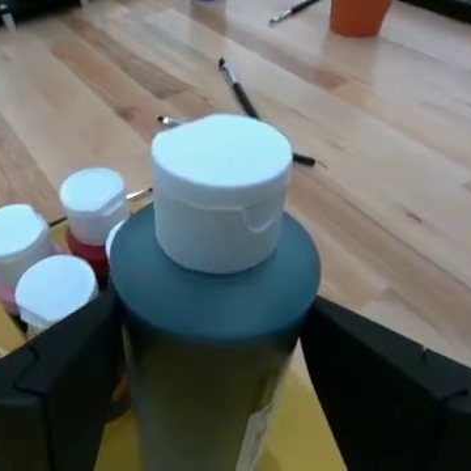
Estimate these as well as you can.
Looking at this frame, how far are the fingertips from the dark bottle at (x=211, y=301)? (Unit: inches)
0.9
